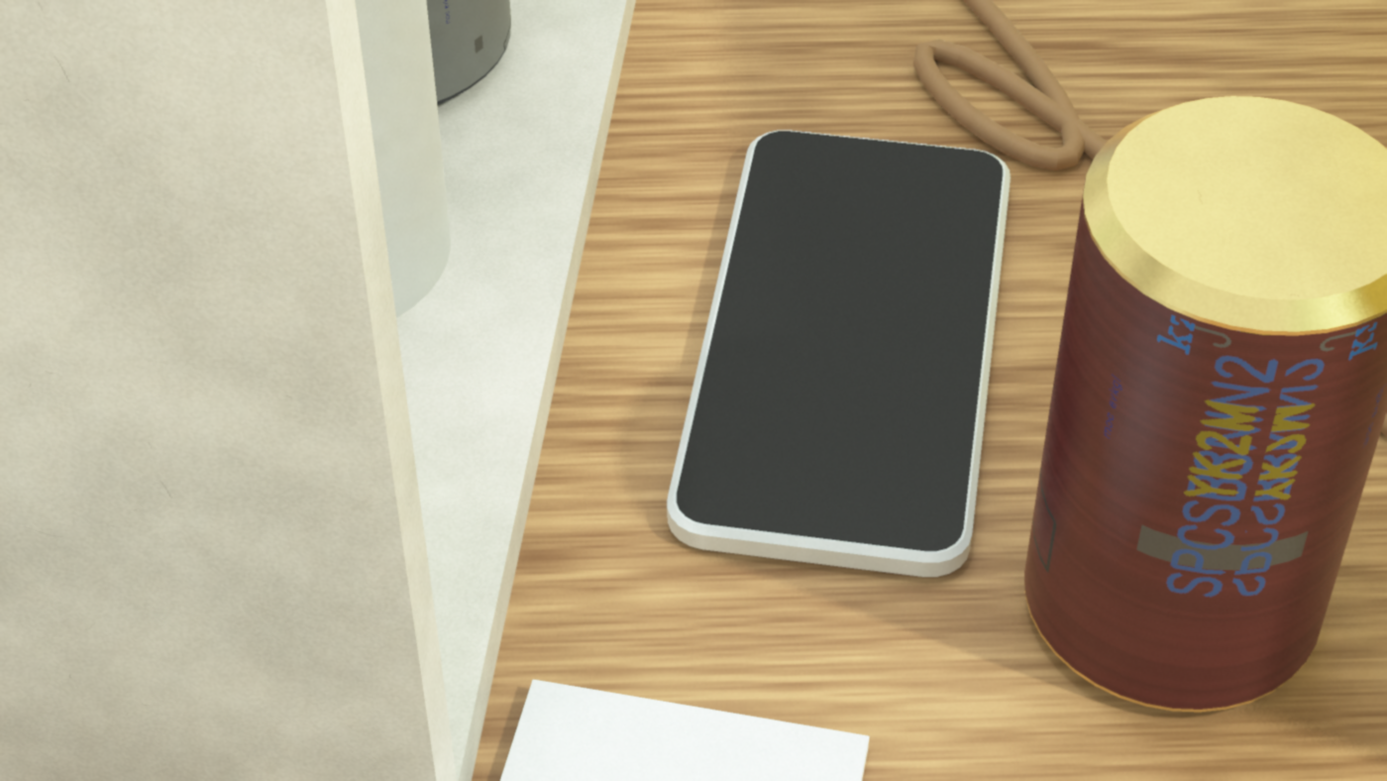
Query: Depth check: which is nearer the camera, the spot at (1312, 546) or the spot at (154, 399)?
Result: The spot at (154, 399).
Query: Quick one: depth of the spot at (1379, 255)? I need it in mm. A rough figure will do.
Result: About 427mm.
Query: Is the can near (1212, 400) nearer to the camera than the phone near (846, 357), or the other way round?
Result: The can.
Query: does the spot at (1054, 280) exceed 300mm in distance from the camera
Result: Yes.
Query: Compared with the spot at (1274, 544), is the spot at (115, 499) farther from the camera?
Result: No.
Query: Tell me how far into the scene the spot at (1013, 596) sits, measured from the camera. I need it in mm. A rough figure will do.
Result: About 528mm.
